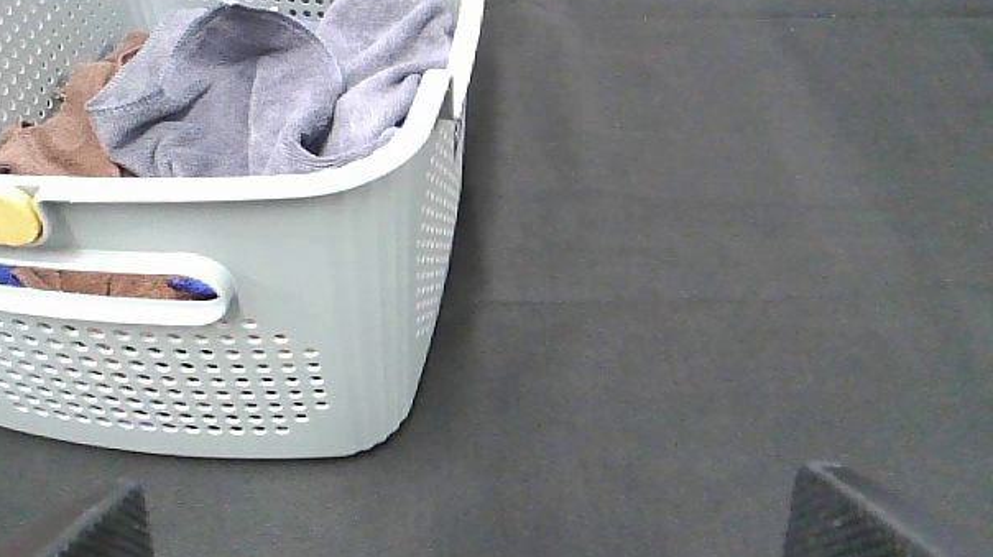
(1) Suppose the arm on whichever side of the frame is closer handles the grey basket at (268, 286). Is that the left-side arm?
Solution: yes
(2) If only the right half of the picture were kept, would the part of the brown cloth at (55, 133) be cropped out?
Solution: yes
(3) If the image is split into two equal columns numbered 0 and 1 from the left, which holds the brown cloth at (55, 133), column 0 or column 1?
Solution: column 0
